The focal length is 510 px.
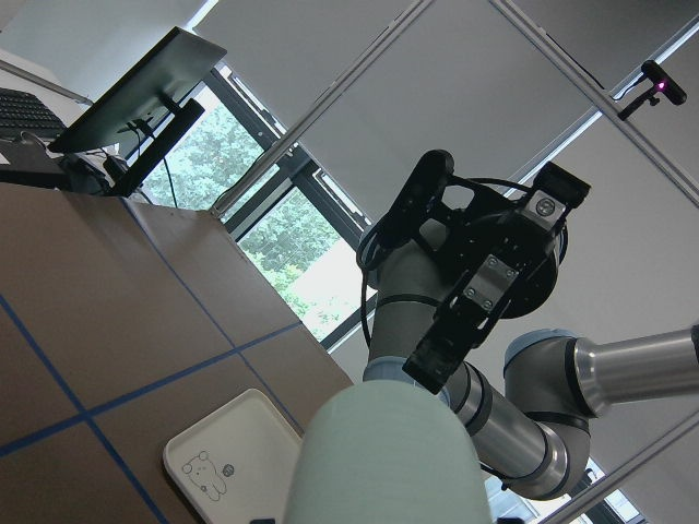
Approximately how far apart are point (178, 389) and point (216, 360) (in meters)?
0.142

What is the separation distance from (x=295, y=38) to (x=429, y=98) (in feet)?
2.510

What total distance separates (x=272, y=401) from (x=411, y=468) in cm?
85.1

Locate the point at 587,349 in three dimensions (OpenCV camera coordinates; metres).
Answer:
(0.276, 0.100, 0.588)

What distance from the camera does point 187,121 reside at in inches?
44.93

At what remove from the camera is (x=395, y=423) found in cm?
16.2

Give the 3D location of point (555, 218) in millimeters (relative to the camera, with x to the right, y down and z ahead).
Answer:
(112, -25, 276)

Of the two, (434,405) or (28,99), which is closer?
(434,405)

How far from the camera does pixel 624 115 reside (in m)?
1.174

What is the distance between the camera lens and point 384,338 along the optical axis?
41.0 cm

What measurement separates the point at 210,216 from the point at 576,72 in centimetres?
99.2

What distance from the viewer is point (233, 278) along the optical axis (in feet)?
3.997

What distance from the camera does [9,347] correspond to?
1.875 ft

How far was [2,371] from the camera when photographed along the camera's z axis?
0.544 meters

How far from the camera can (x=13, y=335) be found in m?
0.589

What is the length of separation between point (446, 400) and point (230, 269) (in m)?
0.931

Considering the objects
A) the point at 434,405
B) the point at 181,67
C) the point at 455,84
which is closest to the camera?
the point at 434,405

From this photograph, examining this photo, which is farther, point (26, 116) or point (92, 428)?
point (26, 116)

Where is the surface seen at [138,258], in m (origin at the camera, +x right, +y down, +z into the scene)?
(-0.390, -0.011, 0.937)

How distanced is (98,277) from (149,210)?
1.143ft

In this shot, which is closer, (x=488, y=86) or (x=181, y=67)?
(x=181, y=67)

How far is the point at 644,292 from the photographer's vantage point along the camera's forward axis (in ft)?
7.382

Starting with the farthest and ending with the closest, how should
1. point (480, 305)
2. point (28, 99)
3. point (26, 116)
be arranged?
point (28, 99), point (26, 116), point (480, 305)
